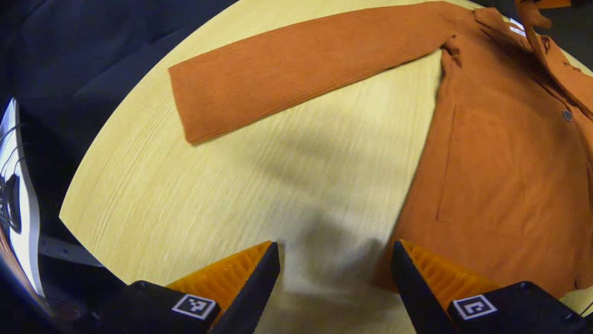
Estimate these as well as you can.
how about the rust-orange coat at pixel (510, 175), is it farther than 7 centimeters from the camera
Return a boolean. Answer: True
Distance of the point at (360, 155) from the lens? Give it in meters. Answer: Roughly 0.196 meters
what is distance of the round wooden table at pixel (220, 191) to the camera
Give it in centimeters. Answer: Roughly 19.0 centimeters
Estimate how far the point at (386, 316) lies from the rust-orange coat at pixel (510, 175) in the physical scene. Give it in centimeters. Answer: Roughly 18.9 centimeters
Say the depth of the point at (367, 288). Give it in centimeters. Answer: Roughly 15.1 centimeters
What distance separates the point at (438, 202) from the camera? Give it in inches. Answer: Roughly 6.7 inches
